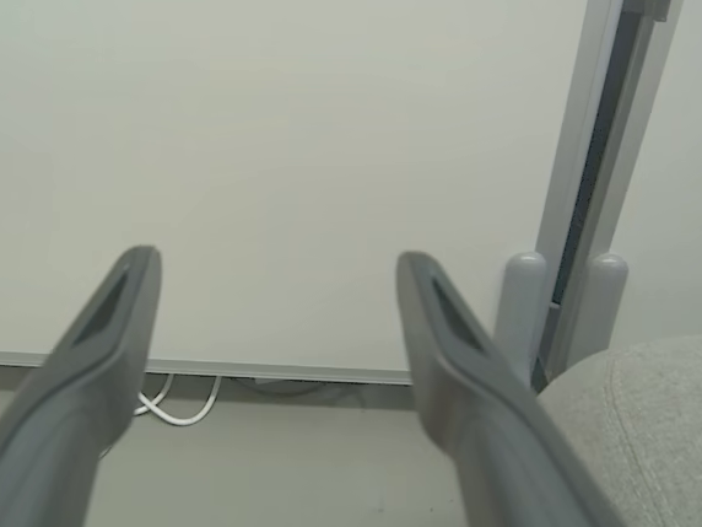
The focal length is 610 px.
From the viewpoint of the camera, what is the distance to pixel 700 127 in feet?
1.872

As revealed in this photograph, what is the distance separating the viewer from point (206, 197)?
0.593 m

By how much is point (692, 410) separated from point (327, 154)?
0.373m

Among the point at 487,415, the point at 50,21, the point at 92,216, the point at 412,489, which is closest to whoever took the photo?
the point at 487,415

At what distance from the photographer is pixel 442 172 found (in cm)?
58.7

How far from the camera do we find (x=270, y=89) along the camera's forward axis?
0.539m

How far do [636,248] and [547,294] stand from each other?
9.7 cm

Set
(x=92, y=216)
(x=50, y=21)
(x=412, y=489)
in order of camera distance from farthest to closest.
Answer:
(x=412, y=489)
(x=92, y=216)
(x=50, y=21)

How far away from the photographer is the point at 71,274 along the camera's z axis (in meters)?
0.637

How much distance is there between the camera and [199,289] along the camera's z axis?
0.650 metres

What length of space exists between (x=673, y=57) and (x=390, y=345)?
0.390 m

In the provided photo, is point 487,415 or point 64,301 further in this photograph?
point 64,301

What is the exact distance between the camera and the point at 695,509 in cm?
25.6

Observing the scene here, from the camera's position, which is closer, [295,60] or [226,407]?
[295,60]

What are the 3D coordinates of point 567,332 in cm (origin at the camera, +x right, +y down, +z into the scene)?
(23.2, 7.4, 68.3)

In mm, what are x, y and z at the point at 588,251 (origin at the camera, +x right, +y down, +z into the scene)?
(239, -14, 638)

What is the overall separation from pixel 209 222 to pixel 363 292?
0.182m

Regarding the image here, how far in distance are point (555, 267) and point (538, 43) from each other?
23.4 cm

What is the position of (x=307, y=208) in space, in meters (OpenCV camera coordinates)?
(-0.045, -0.056, 0.603)

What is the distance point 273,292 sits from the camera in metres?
0.654

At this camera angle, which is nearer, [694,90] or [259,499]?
[694,90]

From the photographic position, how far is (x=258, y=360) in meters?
0.704

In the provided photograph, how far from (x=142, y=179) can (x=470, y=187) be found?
324 mm
